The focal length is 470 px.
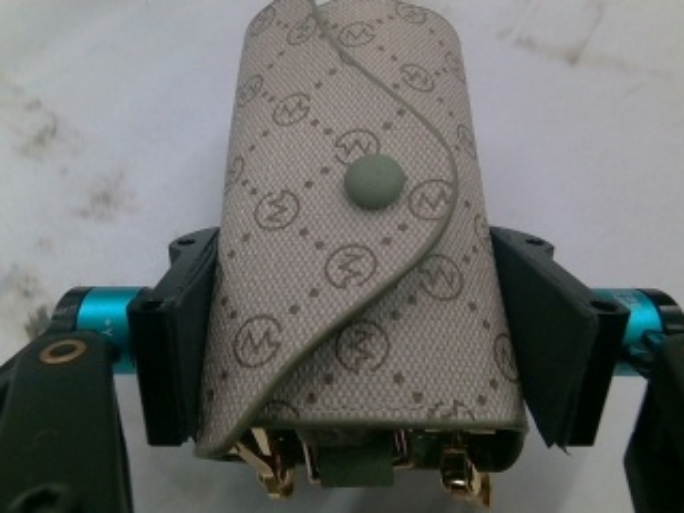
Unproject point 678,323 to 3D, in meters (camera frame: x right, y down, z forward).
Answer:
(0.054, 0.011, 0.078)

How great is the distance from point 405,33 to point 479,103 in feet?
0.243

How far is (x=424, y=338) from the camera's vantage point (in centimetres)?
7.6

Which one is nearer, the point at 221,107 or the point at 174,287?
the point at 174,287

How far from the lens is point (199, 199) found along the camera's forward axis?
14.3 cm

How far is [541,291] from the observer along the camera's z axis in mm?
80

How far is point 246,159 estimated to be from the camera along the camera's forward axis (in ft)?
0.289

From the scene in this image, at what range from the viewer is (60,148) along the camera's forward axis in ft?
0.494

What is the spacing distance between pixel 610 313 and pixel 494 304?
0.020m

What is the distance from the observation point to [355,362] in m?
0.074

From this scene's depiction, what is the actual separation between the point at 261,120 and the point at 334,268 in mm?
35

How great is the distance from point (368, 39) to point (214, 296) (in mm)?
61

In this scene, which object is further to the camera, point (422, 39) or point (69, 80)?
point (69, 80)

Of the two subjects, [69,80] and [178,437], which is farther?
[69,80]

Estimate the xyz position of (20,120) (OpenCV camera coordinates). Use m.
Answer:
(-0.114, -0.048, 0.156)

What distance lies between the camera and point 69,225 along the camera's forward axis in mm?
137

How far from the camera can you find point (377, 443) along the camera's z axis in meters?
0.078

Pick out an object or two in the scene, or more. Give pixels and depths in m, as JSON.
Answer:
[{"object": "pouch", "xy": [353, 214], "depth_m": 0.080}]
